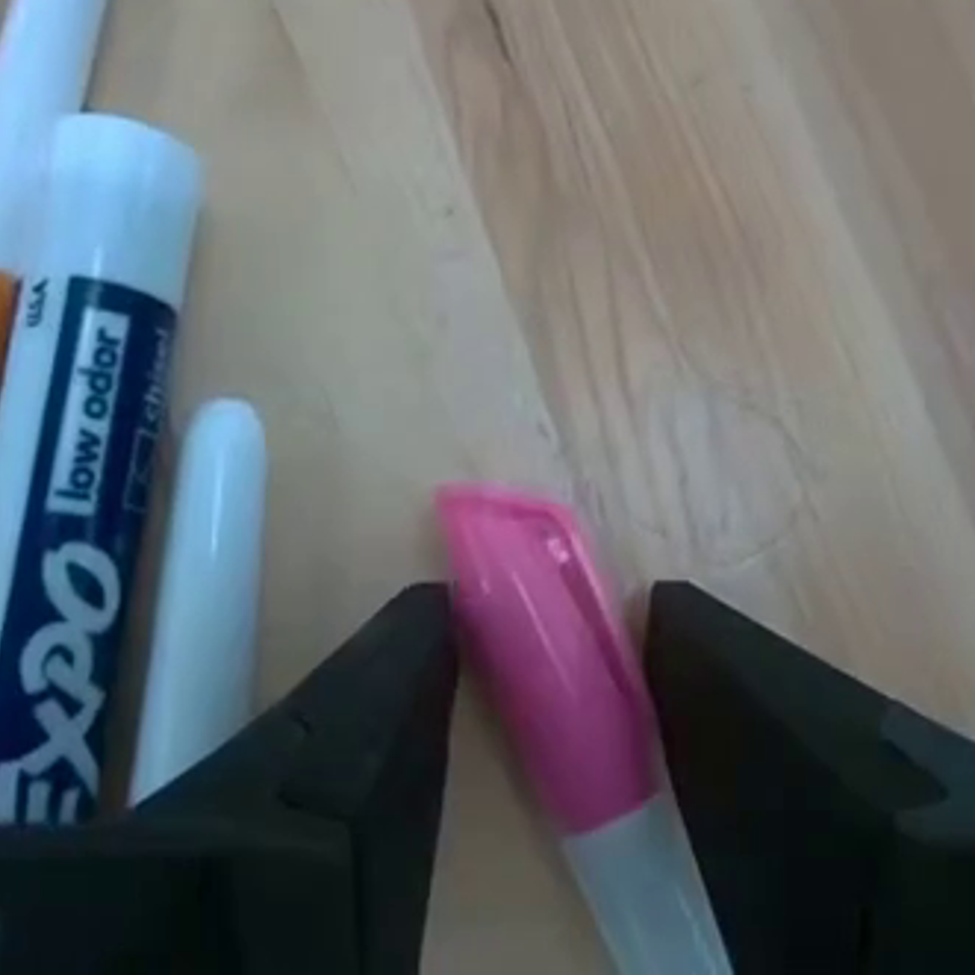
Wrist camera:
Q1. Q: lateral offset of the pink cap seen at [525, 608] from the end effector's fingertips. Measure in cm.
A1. 0.4cm to the left, approximately.

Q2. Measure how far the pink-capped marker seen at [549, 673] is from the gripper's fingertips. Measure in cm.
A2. roughly 1.6cm

